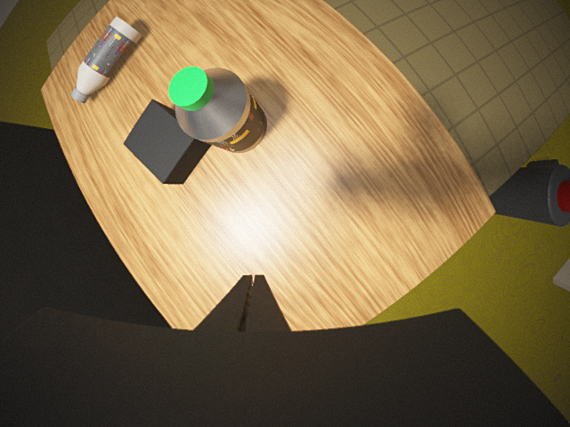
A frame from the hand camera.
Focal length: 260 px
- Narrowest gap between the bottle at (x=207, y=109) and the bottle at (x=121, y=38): 0.18 meters
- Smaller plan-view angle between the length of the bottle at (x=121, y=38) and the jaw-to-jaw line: 46 degrees
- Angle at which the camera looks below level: 81 degrees
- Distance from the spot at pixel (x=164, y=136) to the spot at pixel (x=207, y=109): 0.10 meters
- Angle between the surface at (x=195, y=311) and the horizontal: 0 degrees
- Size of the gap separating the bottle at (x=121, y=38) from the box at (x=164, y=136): 0.12 meters
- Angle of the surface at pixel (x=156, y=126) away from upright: 90 degrees
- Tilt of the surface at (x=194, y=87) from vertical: 90 degrees
